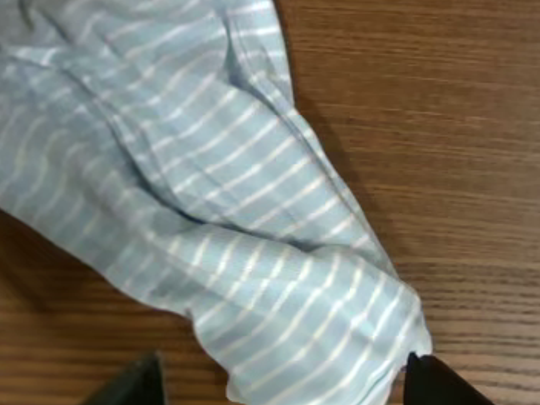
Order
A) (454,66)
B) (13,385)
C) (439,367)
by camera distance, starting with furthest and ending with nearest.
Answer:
(13,385), (454,66), (439,367)

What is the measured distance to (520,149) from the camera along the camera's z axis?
0.21m

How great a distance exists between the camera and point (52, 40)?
0.22 metres

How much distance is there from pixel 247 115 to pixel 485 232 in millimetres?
118

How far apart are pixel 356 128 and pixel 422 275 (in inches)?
2.91

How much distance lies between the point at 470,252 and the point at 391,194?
1.78 inches

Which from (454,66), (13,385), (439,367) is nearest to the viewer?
(439,367)

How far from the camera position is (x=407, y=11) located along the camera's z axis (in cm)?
20.3

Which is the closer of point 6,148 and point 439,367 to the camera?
point 439,367

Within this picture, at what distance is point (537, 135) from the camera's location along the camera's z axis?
0.686 feet

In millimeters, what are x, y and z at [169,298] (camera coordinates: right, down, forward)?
(-44, 43, 225)

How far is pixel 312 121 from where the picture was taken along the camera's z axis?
8.47 inches

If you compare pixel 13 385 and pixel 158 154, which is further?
pixel 13 385

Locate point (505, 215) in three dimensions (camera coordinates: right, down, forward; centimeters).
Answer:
(10.5, 0.6, 21.7)

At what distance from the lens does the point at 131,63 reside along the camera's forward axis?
215 millimetres

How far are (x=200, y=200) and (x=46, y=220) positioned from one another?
71mm

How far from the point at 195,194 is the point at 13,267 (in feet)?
0.32

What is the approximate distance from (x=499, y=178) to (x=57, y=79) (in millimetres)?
197

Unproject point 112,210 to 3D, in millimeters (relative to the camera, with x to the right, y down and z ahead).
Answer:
(-69, 4, 223)

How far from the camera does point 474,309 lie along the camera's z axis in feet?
0.74

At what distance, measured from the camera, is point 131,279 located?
0.23 m

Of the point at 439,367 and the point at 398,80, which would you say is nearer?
the point at 439,367

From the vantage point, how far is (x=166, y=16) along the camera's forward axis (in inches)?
8.30
